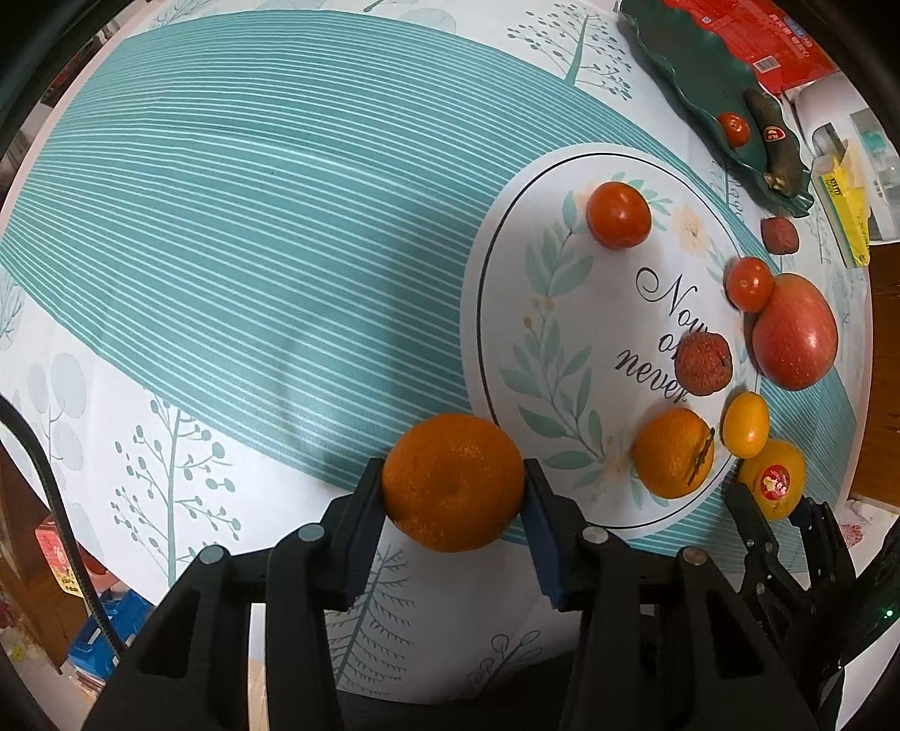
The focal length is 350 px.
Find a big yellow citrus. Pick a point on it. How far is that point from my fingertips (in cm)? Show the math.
Where the fingertips would meet: pixel (447, 471), depth ≈ 13.1 cm
Big yellow citrus: pixel (454, 475), depth ≈ 9.6 cm
Ahead = object depth - fingertip depth = 9.6 - 13.1 = -3.5 cm
Right of the fingertips ≈ 0.2 cm
Down from the fingertips ≈ -0.8 cm
Straight-line distance = √(ahead² + right² + down²) = √((-3.5)² + 0.2² + (-0.8)²) = 3.6 cm
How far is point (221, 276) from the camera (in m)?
0.11
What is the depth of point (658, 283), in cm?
13.9
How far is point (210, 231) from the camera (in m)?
0.11
